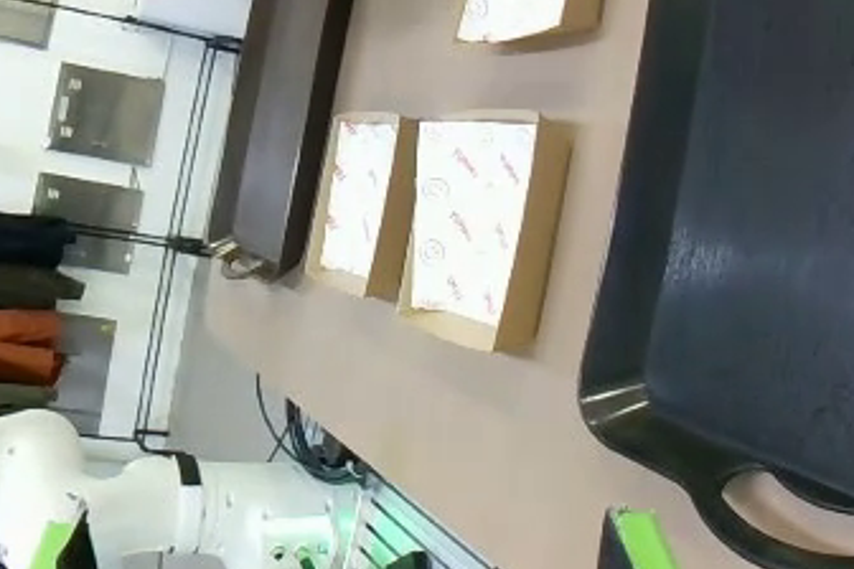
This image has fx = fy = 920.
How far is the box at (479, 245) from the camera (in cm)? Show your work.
Real size ≈ 15.0 cm
Endpoints: (465, 347), (498, 113)
Size in the image = √((498 − 465)² + (347 − 113)²) = 236 px
Distance from the camera = focal length × real size / size in the image = 920 × 15.0 / 236 = 58.5 cm
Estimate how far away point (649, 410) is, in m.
0.43
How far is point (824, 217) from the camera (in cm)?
35.2
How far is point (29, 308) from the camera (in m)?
3.89
